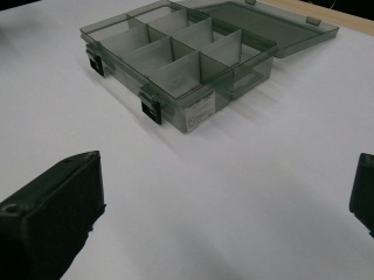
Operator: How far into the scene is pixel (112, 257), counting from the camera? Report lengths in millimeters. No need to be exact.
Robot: Approx. 168 millimetres
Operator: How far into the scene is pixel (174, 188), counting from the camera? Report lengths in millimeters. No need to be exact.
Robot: Approx. 197 millimetres
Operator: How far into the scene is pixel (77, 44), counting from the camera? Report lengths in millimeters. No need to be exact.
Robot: Approx. 385 millimetres
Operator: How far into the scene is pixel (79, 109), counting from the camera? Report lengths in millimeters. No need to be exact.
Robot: Approx. 277 millimetres
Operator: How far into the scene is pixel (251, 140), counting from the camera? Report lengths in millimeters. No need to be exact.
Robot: Approx. 222 millimetres
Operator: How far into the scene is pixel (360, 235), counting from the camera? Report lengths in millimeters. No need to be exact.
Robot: Approx. 156 millimetres
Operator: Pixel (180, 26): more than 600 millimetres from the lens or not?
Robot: No
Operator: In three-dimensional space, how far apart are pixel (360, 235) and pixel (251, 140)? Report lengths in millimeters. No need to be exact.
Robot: Approx. 105 millimetres
